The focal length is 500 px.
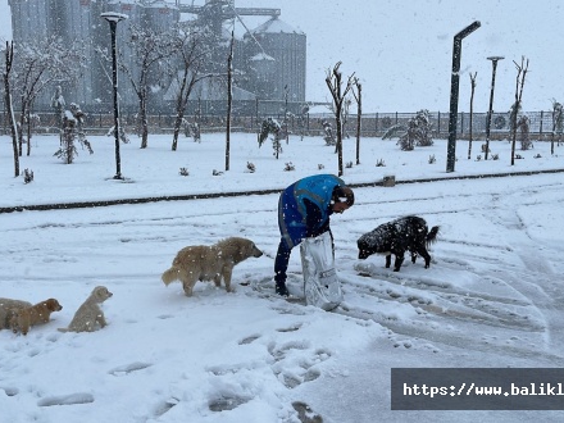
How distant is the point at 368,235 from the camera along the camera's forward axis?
7.31 meters

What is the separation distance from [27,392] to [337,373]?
8.05ft

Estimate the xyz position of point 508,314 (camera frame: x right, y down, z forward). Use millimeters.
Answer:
(2516, 1153, 5836)

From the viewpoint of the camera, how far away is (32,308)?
16.1 ft

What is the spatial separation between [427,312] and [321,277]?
1.26m

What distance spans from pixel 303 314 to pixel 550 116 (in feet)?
149

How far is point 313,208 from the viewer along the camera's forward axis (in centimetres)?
568

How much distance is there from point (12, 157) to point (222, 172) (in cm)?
1345

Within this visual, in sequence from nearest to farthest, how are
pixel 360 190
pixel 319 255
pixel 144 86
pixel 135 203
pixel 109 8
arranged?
1. pixel 319 255
2. pixel 135 203
3. pixel 360 190
4. pixel 144 86
5. pixel 109 8

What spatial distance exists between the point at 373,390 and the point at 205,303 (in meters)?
2.42

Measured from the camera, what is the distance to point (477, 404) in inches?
153

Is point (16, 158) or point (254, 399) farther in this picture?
point (16, 158)

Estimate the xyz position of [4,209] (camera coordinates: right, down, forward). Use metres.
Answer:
(-6.70, -0.05, 11.76)

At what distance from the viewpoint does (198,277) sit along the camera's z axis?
19.4 feet

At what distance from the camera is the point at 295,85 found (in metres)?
73.9

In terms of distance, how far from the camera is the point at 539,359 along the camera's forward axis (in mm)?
4672

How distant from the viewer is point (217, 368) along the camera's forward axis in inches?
165

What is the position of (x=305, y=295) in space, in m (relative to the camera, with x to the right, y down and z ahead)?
(0.27, 0.96, 5.83)

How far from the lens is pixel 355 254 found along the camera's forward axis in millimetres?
8381

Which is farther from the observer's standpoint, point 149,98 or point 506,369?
point 149,98

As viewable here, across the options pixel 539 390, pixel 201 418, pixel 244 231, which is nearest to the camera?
pixel 201 418

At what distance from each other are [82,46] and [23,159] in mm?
29164

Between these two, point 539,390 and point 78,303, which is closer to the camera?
point 539,390
